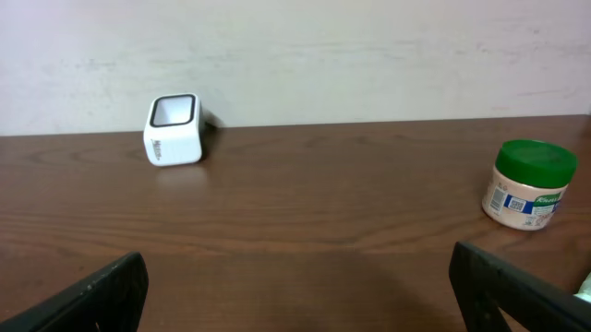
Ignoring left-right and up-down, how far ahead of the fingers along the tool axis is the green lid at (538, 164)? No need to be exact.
20 centimeters
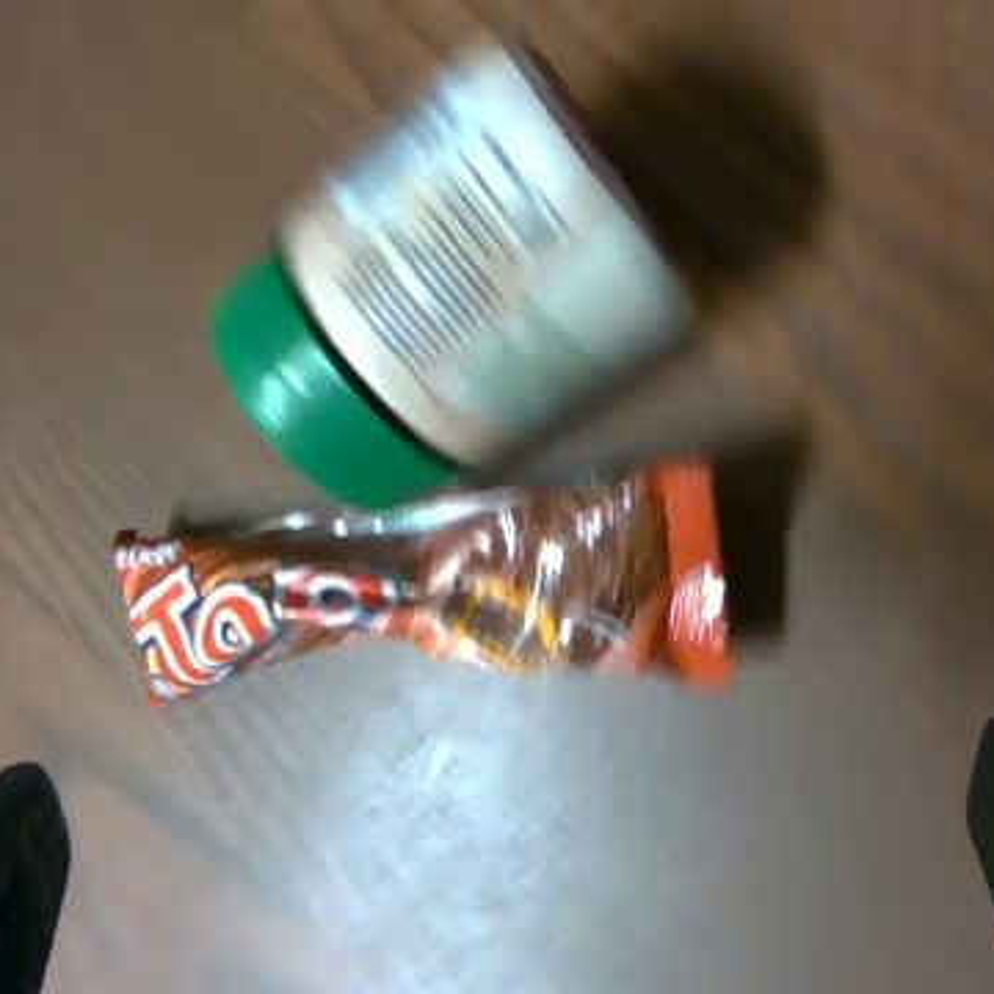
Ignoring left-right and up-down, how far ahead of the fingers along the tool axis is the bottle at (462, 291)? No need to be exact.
9 centimeters
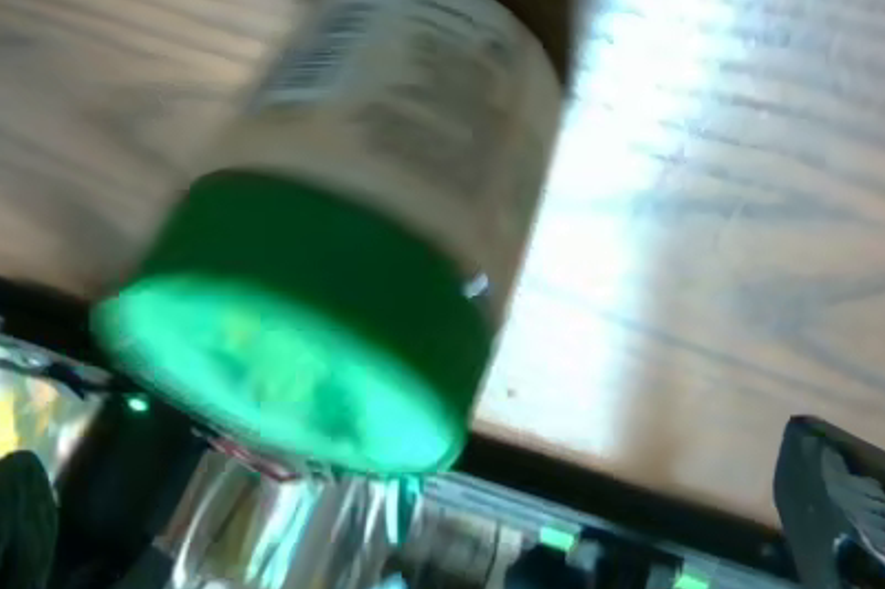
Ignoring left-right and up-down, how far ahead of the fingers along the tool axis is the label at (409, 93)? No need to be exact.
5 centimeters
